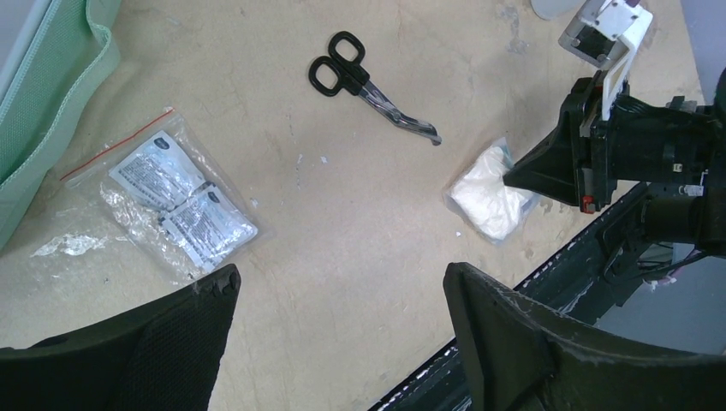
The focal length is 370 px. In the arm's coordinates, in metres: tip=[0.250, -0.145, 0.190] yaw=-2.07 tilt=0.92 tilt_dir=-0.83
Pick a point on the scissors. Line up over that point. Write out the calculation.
Scissors: pixel (354, 77)
Where the gripper would land: (274, 242)
Gap right in the image ~ 0.068 m
Gap up in the image ~ 0.149 m
Image right, in the arm's axes = (cos(yaw), sin(yaw)) = (cos(-2.07), sin(-2.07)) = (-0.479, -0.878)
Image up, in the arm's axes = (-sin(yaw), cos(yaw)) = (0.878, -0.479)
Move = gap right * image right + gap up * image up = 0.068 * (-0.479, -0.878) + 0.149 * (0.878, -0.479) = (0.098, -0.131) m
Target = tip + move = (0.250, -0.145) + (0.098, -0.131) = (0.348, -0.276) m
Length of the move = sqrt(0.098**2 + (-0.131)**2) = 0.164 m
Lined up before the move (within 0.02 m)? 0.164 >= 0.02, so no
